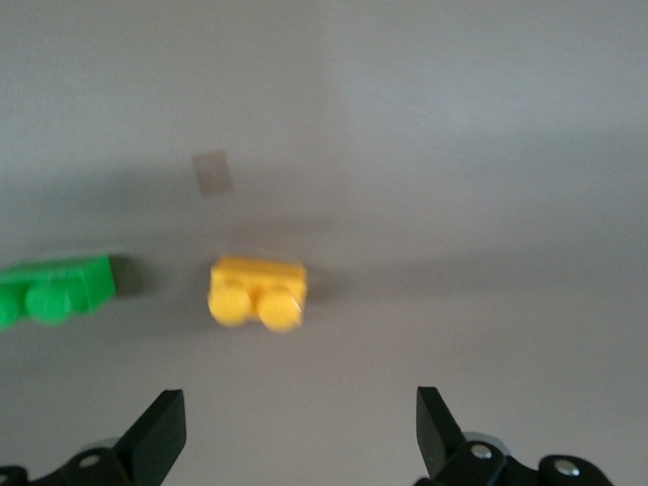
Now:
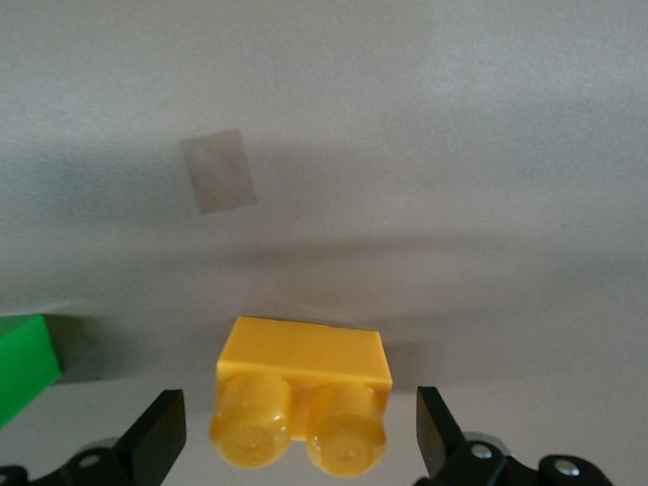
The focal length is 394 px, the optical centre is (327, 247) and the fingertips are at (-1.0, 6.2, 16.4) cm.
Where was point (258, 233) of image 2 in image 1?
[235, 207]
